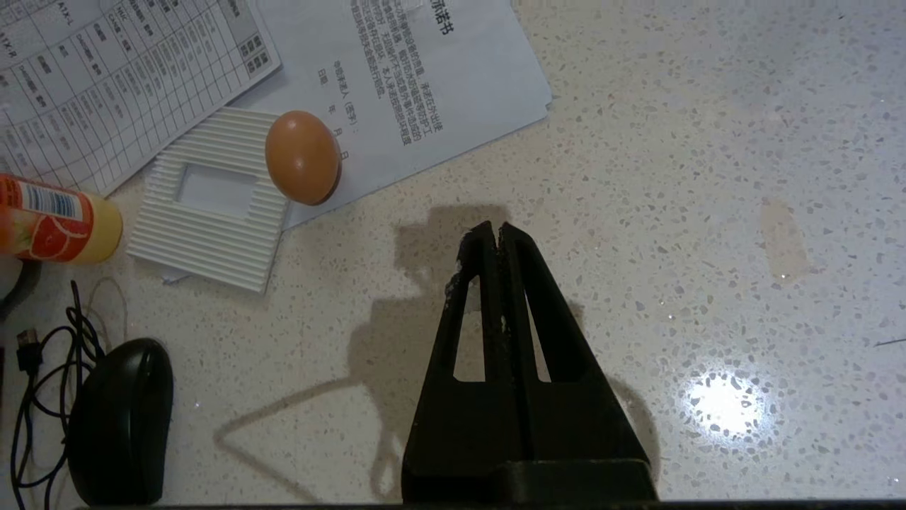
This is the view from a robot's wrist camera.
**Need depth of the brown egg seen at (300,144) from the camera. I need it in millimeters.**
Approximately 284 millimeters.

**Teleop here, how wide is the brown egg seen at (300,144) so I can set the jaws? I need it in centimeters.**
Looks like 4.5 centimeters.

